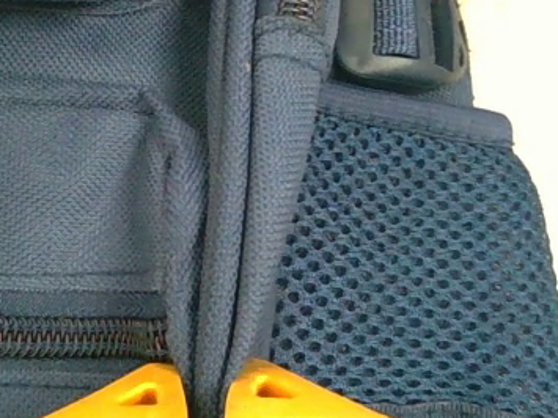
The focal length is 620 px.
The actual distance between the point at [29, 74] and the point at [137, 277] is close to 4.4 cm.
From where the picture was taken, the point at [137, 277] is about 11.4 cm away.
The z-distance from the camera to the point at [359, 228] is 11.8 cm.
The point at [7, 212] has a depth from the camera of 11.0 cm.
